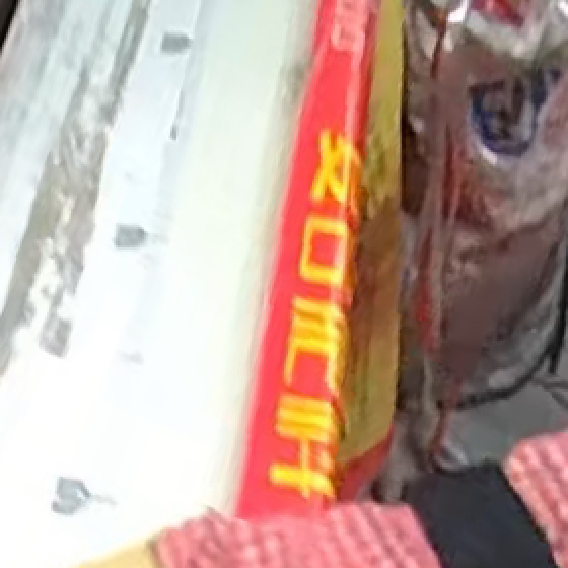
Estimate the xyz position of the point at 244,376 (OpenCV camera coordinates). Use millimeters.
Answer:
(-12, 28, 393)

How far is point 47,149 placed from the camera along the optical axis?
464mm

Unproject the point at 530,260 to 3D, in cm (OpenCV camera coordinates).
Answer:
(20.3, -2.0, 108.1)

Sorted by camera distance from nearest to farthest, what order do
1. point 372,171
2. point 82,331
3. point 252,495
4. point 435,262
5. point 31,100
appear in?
point 252,495
point 82,331
point 31,100
point 372,171
point 435,262

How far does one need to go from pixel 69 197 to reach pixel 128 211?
2.4 cm

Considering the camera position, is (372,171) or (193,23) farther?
(372,171)

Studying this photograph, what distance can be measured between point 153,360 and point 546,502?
0.556 ft

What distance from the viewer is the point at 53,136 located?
0.469m

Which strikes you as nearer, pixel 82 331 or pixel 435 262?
pixel 82 331

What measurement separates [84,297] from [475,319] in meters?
0.766

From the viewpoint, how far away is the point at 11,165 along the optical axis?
1.511ft

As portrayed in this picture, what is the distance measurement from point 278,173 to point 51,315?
0.315ft

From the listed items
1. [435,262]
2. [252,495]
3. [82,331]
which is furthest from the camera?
[435,262]

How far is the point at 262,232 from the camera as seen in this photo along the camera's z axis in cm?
43.0

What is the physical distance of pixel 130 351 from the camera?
40.2 cm

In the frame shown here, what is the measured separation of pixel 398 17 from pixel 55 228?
357mm

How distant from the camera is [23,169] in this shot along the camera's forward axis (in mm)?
458

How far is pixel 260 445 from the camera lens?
0.377m

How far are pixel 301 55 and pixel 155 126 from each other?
2.59 inches

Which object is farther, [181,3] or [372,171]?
[372,171]

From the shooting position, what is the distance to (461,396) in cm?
127.8

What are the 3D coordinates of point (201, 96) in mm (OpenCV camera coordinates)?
(-31, -71, 475)

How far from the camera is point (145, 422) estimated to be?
15.06 inches
